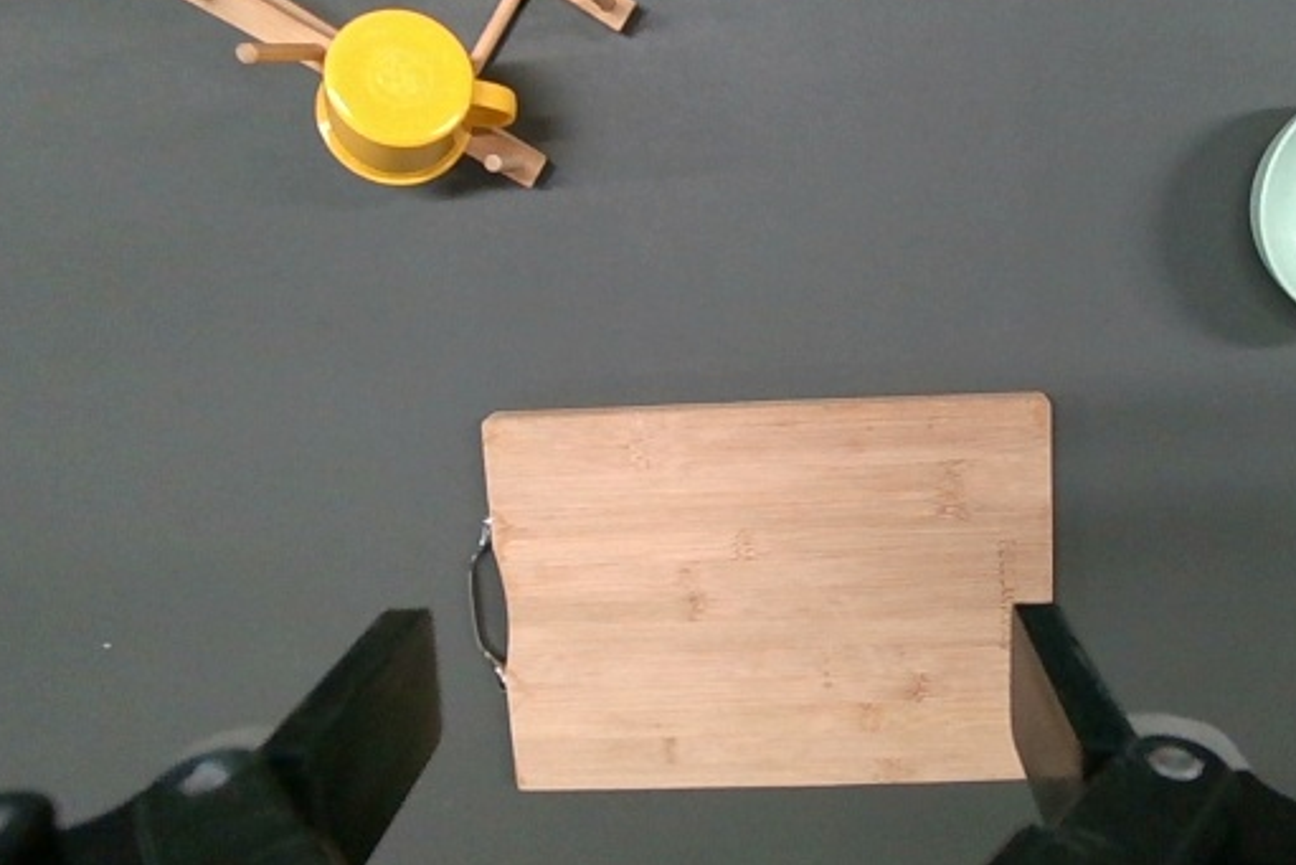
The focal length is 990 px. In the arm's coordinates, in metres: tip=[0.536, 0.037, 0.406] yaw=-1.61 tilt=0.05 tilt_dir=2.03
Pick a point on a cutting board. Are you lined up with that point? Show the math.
Cutting board: at (769, 589)
Where the gripper would land: (800, 326)
Error right in the picture ≈ -0.022 m
Error up in the picture ≈ -0.157 m
Picture right, in the arm's axes = (cos(yaw), sin(yaw)) = (cos(-1.61), sin(-1.61)) = (-0.039, -0.999)
Picture up, in the arm's axes = (-sin(yaw), cos(yaw)) = (0.999, -0.039)
Move = error right × picture right + error up × picture up = -0.022 × (-0.039, -0.999) + (-0.157) × (0.999, -0.039) = (-0.156, 0.028) m
Target = tip + move = (0.536, 0.037) + (-0.156, 0.028) = (0.380, 0.065) m
Length of the move = √((-0.156)² + 0.028²) = 0.158 m
Lined up (within 0.02 m)? 0.158 ≥ 0.02, so no
